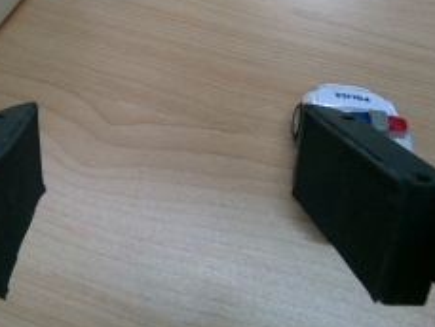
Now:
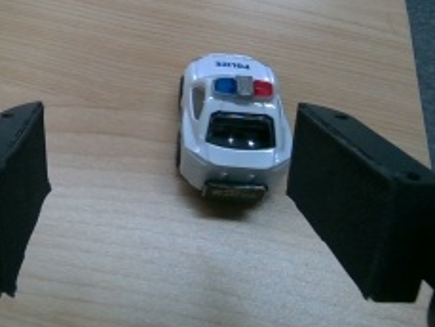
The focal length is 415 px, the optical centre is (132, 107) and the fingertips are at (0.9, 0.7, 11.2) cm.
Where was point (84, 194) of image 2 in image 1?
[205, 212]
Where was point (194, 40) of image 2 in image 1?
[303, 69]
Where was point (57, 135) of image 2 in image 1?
[176, 154]
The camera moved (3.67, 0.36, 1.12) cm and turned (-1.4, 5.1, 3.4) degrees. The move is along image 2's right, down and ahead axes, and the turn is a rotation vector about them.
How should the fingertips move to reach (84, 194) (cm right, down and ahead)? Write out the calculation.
In image 1: (205, 212)
Lens distortion: small
Without the rotation = (205, 212) rotated by (1.4, -5.1, -3.4) degrees = (173, 197)
Disparity in x = 173 - 84 = 89 px
Pixels from centre = 173 - 132 = 41 px
Depth = (focal length * move right - pixels from centre * move ahead) / disparity = (415 * 3.67 - 41 * 1.12) / 89 = (1523.05 - 45.92) / 89 = 1477.13 / 89 = 16.6 cm
Right of the camera = (x - centre x) * depth / focal length = (84 - 132) * 16.6 / 415 = -1.9 cm
Down from the camera = (y - centre y) * depth / focal length = (194 - 107) * 16.6 / 415 = 3.5 cm
Offset = (right, down, depth) - fingertips = (-1.9, 3.5, 16.6) - (0.9, 0.7, 11.2) = (-2.8, 2.8, 5.4) cm
Between the fingers? no
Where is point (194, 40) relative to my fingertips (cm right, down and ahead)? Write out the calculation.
In image 1: (303, 69)
Lens distortion: small
Without the rotation = (303, 69) rotated by (1.4, -5.1, -3.4) degrees = (259, 51)
Disparity in x = 259 - 194 = 65 px
Pixels from centre = 259 - 132 = 127 px
Depth = (focal length * move right - pixels from centre * move ahead) / disparity = (415 * 3.67 - 127 * 1.12) / 65 = (1523.05 - 142.24) / 65 = 1380.81 / 65 = 21.2 cm
Right of the camera = (x - centre x) * depth / focal length = (194 - 132) * 21.2 / 415 = 3.2 cm
Down from the camera = (y - centre y) * depth / focal length = (40 - 107) * 21.2 / 415 = -3.4 cm
Offset = (right, down, depth) - fingertips = (3.2, -3.4, 21.2) - (0.9, 0.7, 11.2) = (2.3, -4.1, 10.0) cm
Between the fingers? no
